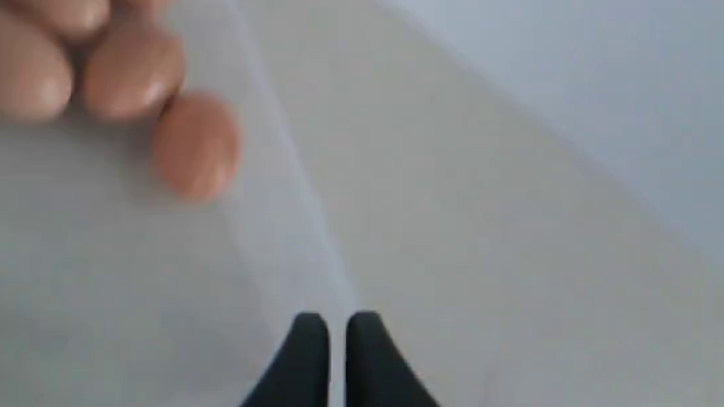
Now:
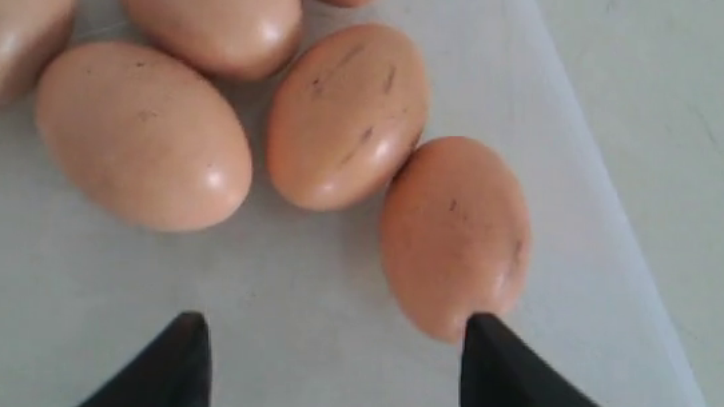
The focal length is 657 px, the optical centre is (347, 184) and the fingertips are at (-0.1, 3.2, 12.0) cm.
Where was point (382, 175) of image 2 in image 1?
[154, 102]
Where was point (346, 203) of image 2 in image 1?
[132, 115]
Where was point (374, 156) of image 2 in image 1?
[149, 91]
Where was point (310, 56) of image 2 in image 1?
[114, 36]
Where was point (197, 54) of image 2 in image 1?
[43, 21]
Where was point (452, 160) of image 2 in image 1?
[196, 100]
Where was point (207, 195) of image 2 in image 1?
[42, 99]
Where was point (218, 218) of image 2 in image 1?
[49, 113]
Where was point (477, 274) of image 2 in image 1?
[208, 158]
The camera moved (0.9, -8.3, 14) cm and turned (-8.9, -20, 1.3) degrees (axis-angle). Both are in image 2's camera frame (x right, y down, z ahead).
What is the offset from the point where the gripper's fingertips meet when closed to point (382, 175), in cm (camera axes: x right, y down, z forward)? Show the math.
Same point in image 1: (154, 102)
Lens distortion: small
Without the rotation = (154, 102) rotated by (8.9, 20, -1.3) degrees = (384, 2)
Parallax in y = 2 - 175 = -173 px
Pixels from centre = 2 - 184 = -182 px
Depth = (focal length * move down - pixels from centre * move ahead) / parallax = (657 * (-8.3) - (-182) * 14) / (-173) = (-5453.1 - (-2548)) / (-173) = -2905.1 / (-173) = 16.8 cm
Right of the camera = (x - centre x) * depth / focal length = (382 - 347) * 16.8 / 657 = 0.9 cm
Down from the camera = (y - centre y) * depth / focal length = (175 - 184) * 16.8 / 657 = -0.2 cm
From the fingertips = (right, down, depth) - fingertips = (0.9, -0.2, 16.8) - (-0.1, 3.2, 12.0) = (1.0, -3.4, 4.8) cm
Would the fingertips close on that exact spot? no
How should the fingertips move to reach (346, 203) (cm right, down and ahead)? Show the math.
Same point in image 1: (132, 115)
Lens distortion: small
Without the rotation = (132, 115) rotated by (8.9, 20, -1.3) degrees = (364, 17)
Parallax in y = 17 - 203 = -186 px
Pixels from centre = 17 - 184 = -167 px
Depth = (focal length * move down - pixels from centre * move ahead) / parallax = (657 * (-8.3) - (-167) * 14) / (-186) = (-5453.1 - (-2338)) / (-186) = -3115.1 / (-186) = 16.7 cm
Right of the camera = (x - centre x) * depth / focal length = (346 - 347) * 16.7 / 657 = 0.0 cm
Down from the camera = (y - centre y) * depth / focal length = (203 - 184) * 16.7 / 657 = 0.5 cm
From the fingertips = (right, down, depth) - fingertips = (0.0, 0.5, 16.7) - (-0.1, 3.2, 12.0) = (0.1, -2.7, 4.7) cm
Would the fingertips close on that exact spot? no
